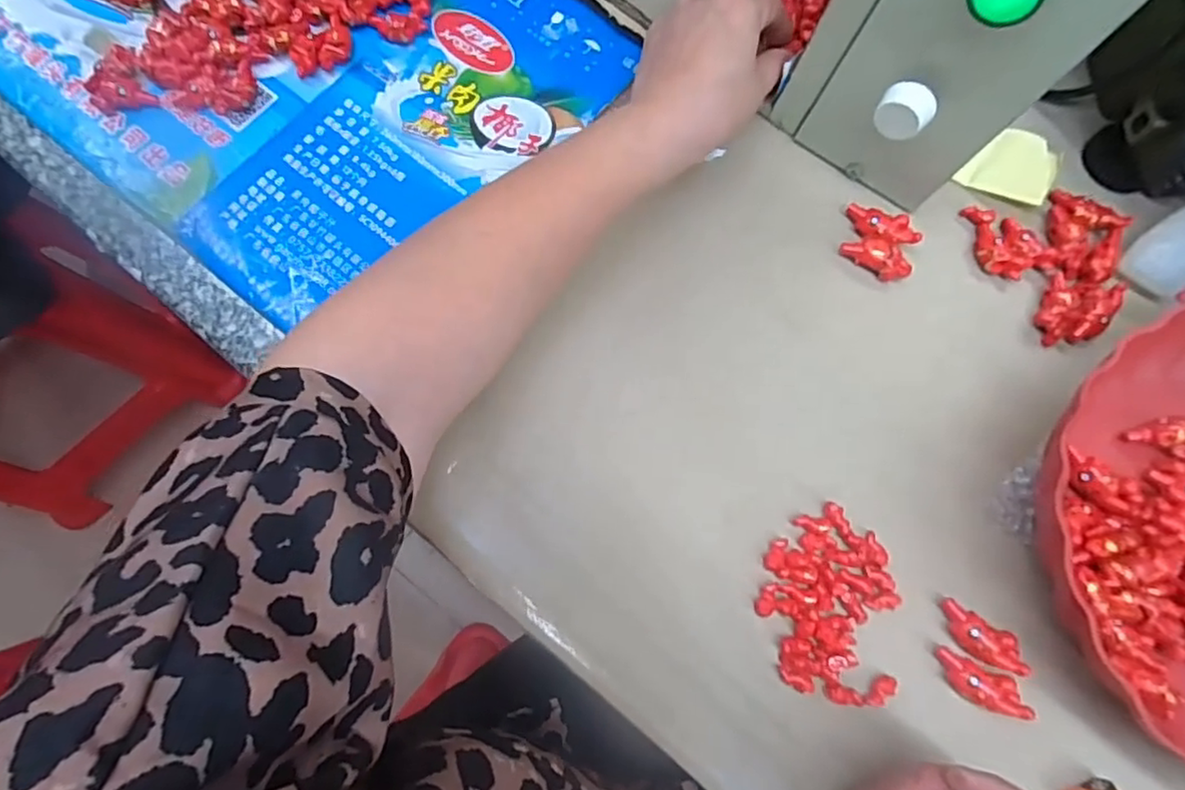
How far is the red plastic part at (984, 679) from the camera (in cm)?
30.3
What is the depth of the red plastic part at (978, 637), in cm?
30.4
